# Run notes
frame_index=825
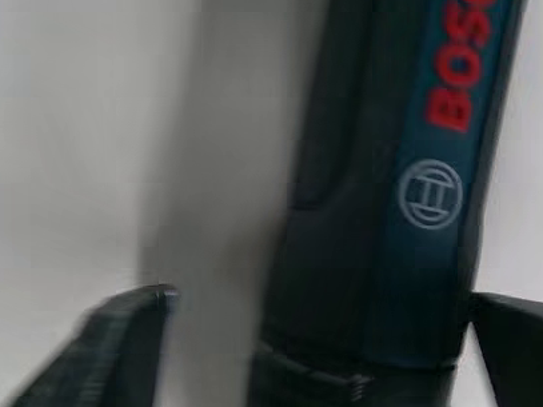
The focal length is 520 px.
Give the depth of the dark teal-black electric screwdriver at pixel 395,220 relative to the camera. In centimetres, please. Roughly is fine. 9 cm.
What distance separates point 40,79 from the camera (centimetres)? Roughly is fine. 10 cm.
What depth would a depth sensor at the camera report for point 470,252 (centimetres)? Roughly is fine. 9 cm.
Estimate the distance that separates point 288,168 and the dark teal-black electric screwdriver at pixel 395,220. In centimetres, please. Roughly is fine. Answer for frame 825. 3 cm.
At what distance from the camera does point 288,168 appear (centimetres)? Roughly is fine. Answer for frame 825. 11 cm.
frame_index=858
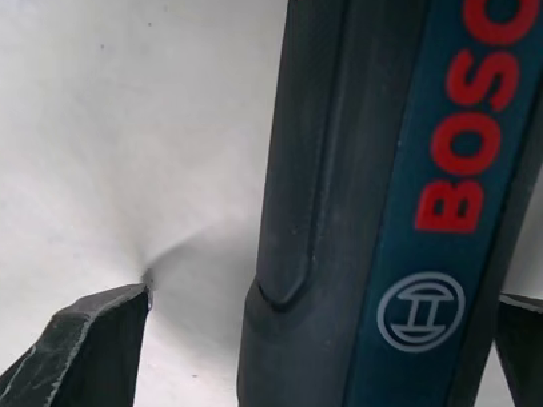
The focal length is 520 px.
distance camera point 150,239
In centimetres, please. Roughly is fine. 10 cm.
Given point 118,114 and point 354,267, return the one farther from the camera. Point 118,114.
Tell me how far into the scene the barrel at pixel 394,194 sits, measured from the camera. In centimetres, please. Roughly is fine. 6 cm.
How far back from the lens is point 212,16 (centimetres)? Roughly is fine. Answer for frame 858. 8 cm.
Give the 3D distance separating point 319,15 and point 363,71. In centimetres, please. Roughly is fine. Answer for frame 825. 2 cm.
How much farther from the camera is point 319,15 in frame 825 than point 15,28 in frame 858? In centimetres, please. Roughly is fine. 3 cm.
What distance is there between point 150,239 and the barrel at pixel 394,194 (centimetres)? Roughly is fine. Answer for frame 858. 5 cm.
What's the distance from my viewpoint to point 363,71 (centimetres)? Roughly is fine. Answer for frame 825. 9 cm.
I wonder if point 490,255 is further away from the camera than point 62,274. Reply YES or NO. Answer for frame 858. NO.
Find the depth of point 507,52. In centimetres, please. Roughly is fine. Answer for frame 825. 9 cm.
